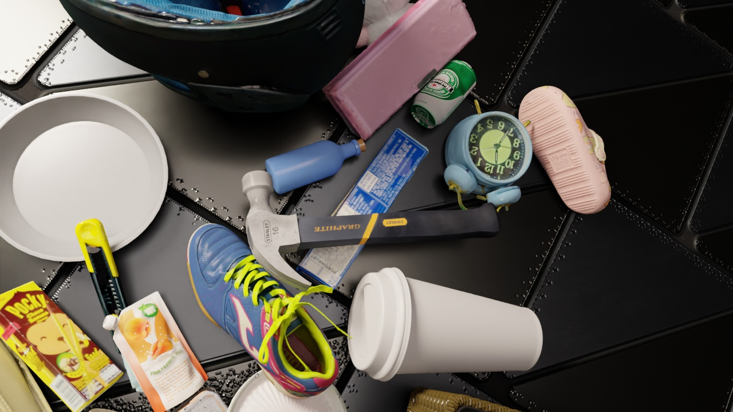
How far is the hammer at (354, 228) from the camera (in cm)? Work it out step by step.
Opposite edges: (242, 191), (499, 228)
Real span across the line of sight ≈ 30.9 cm
Apparent span = √((499 − 242)² + (228 − 191)²) = 260 px
Focal length ≈ 530 px
Distance = focal length × real span ÷ apparent span = 530 × 30.9 ÷ 260 = 63.0 cm
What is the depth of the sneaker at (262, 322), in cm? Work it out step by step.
Opposite edges: (195, 230), (337, 375)
Real span across the line of sight ≈ 23.5 cm
Apparent span = √((337 − 195)² + (375 − 230)²) = 203 px
Distance = focal length × real span ÷ apparent span = 530 × 23.5 ÷ 203 = 61.4 cm
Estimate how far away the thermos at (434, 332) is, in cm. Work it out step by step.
Opposite edges: (348, 327), (542, 327)
Real span across the line of sight ≈ 24.0 cm
Apparent span = 542 − 348 = 194 px
Distance = focal length × real span ÷ apparent span = 530 × 24.0 ÷ 194 = 65.6 cm
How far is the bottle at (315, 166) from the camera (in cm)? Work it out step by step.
Opposite edges: (271, 177), (365, 145)
Real span across the line of sight ≈ 12.9 cm
Apparent span = √((365 − 271)² + (177 − 145)²) = 99 px
Distance = focal length × real span ÷ apparent span = 530 × 12.9 ÷ 99 = 69.1 cm
